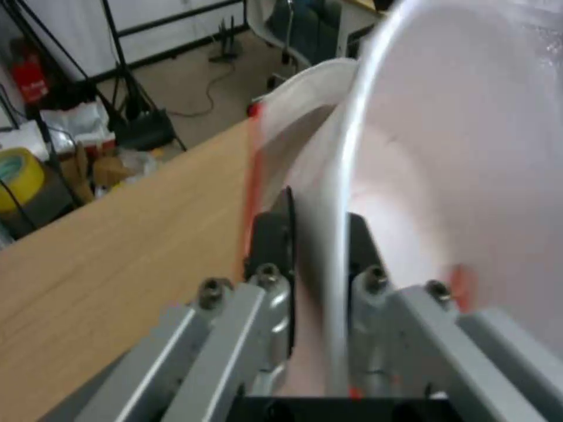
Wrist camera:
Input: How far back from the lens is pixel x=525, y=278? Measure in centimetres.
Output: roughly 17.8 centimetres
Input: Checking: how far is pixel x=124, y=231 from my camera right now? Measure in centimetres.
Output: roughly 49.4 centimetres
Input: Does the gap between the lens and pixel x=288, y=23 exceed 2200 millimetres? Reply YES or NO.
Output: NO
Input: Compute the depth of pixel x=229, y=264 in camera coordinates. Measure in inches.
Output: roughly 18.3 inches
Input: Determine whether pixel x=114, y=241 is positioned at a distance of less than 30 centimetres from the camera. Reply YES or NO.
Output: NO
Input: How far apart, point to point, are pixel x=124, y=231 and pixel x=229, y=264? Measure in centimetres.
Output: roughly 19.7 centimetres
